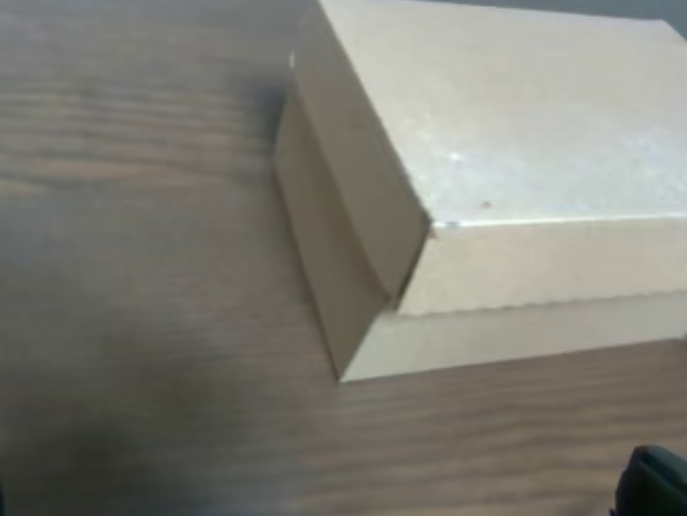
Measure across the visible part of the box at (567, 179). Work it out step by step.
True size: about 15.6 cm
Edges: (546, 13), (589, 345)
Size in pixels = sqrt((589 - 546)^2 + (345 - 13)^2) = 335 px
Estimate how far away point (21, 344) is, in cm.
25.9
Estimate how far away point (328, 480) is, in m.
0.252
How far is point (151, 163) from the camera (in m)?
0.336
